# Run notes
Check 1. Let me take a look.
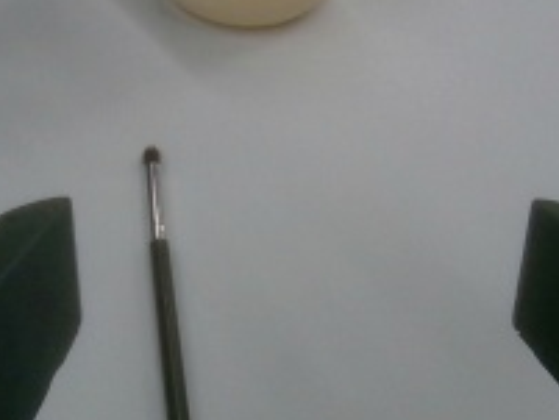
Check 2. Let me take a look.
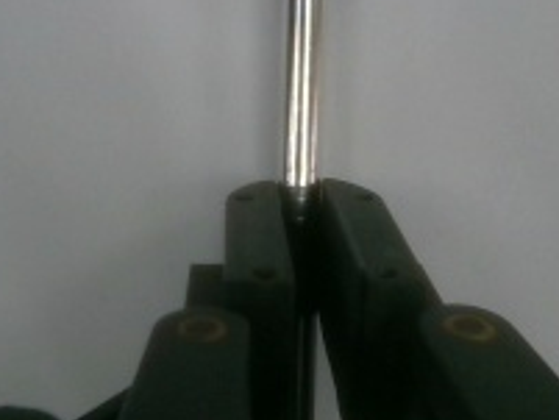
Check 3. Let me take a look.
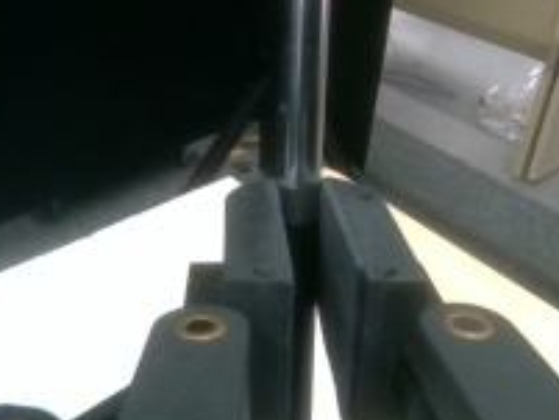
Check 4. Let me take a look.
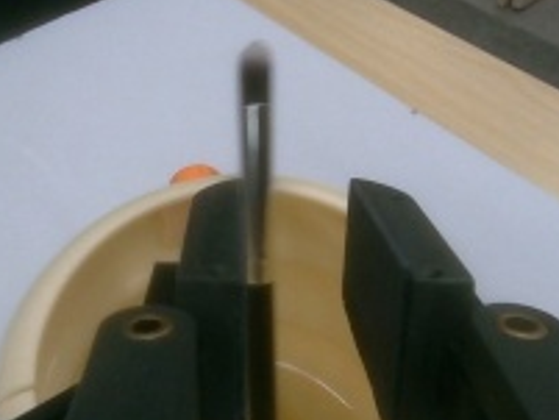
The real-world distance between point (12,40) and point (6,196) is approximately 126 mm.
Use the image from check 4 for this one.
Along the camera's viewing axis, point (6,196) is 265 mm out.
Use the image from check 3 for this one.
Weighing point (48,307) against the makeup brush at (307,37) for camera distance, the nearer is the makeup brush at (307,37).
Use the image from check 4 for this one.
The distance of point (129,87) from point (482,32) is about 1466 mm.
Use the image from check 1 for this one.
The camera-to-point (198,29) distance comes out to 325 mm.
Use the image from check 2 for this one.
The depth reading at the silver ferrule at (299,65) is 96 mm.
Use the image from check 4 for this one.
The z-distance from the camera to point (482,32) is 1592 mm.
